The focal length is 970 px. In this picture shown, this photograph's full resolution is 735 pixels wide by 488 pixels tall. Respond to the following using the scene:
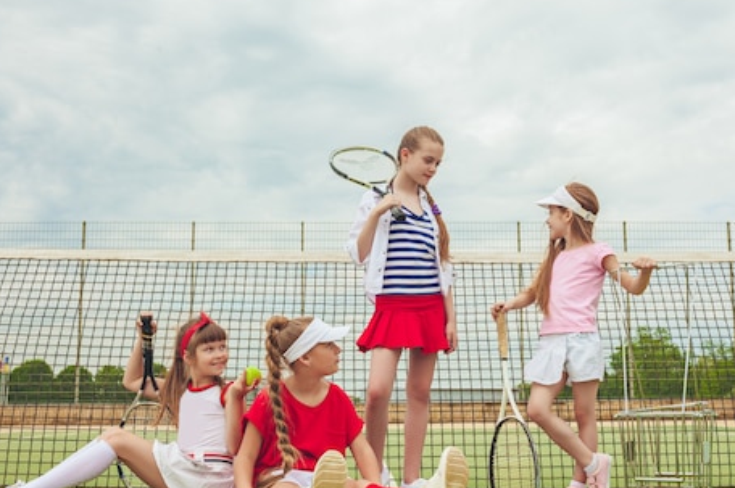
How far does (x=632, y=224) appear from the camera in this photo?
1331 cm

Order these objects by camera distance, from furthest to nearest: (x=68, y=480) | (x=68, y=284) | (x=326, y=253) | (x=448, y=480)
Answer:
(x=68, y=284) → (x=326, y=253) → (x=68, y=480) → (x=448, y=480)

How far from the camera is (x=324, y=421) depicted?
422 centimetres

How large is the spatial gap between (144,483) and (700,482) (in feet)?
9.03

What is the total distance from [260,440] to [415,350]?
88 cm

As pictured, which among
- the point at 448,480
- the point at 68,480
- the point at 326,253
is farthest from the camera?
the point at 326,253

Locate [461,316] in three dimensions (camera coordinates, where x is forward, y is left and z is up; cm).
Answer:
(726, -71, -54)

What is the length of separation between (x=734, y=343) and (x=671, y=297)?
6.87 feet

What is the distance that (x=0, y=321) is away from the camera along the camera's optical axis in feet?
24.3

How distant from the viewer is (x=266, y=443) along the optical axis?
420 centimetres

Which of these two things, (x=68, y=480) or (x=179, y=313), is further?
(x=179, y=313)

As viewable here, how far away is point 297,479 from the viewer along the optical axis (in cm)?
400

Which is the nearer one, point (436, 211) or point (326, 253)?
point (436, 211)

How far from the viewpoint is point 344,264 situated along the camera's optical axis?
22.4 feet

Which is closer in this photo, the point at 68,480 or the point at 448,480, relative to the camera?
the point at 448,480

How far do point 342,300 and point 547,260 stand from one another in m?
2.41

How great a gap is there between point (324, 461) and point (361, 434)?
96 cm

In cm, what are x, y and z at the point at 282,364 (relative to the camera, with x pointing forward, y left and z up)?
(416, 36, -52)

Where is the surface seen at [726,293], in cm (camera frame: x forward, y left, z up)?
(816, -304, -42)

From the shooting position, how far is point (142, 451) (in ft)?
14.5

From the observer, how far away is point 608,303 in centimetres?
767

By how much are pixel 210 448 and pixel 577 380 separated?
1.78m

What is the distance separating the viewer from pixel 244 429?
4.28 m
